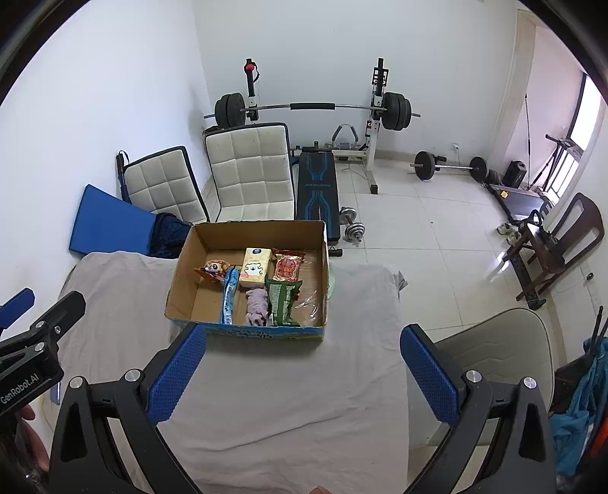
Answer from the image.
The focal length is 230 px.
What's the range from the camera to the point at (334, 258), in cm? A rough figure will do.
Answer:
approx. 144 cm
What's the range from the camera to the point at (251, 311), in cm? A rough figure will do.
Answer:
approx. 47 cm
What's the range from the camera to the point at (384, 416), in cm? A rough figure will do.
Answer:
approx. 37 cm
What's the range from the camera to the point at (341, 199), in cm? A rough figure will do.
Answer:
approx. 178 cm
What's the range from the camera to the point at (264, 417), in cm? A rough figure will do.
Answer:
approx. 38 cm
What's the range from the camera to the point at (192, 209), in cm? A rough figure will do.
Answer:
approx. 108 cm
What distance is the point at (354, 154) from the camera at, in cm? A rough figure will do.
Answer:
approx. 199 cm
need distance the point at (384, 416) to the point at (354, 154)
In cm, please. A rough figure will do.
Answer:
approx. 208 cm
